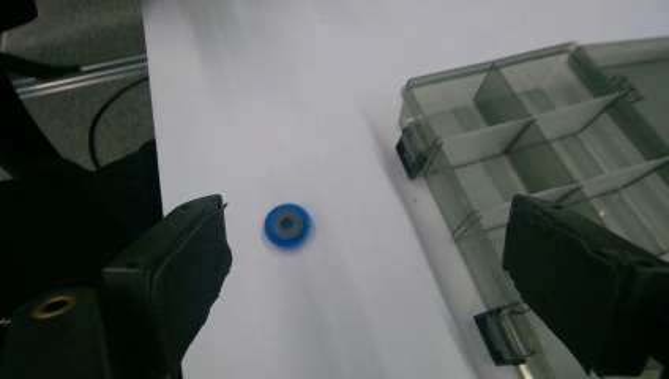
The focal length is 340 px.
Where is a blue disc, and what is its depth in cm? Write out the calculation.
Location: (286, 220)
Edges: (271, 242), (304, 209)
Apparent size = √((304 − 271)² + (242 − 209)²) = 47 px
Real size ≈ 2.8 cm
Distance from the camera = focal length × real size / apparent size = 340 × 2.8 / 47 = 20.3 cm
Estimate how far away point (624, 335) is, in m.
0.06
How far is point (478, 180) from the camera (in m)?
0.23
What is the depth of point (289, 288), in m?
0.20
